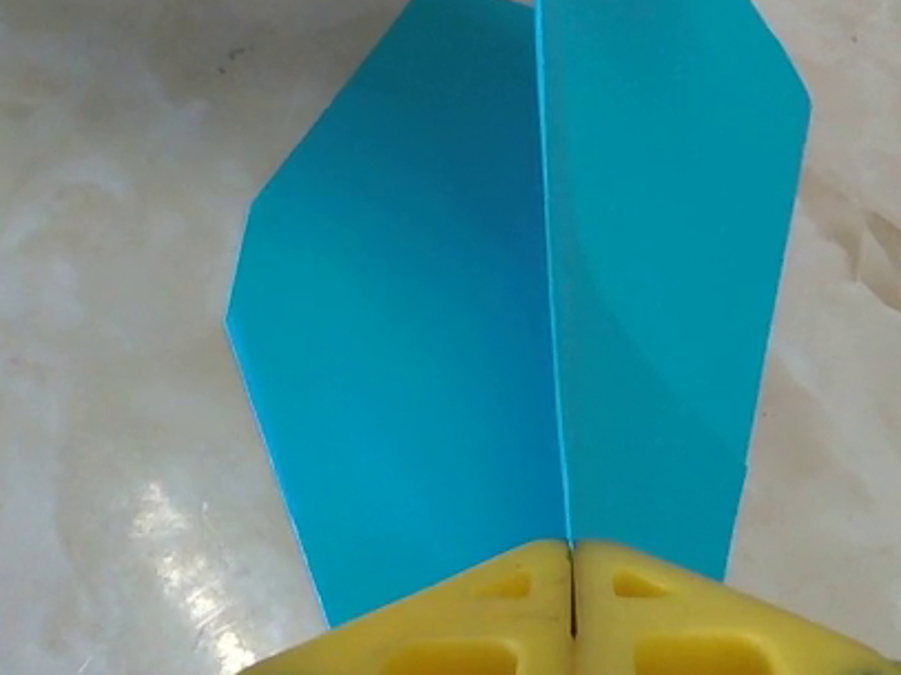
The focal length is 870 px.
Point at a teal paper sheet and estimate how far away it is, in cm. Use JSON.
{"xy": [501, 310], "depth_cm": 15.6}
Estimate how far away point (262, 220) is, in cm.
16.0
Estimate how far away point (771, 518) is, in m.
0.143
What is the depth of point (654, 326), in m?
0.155
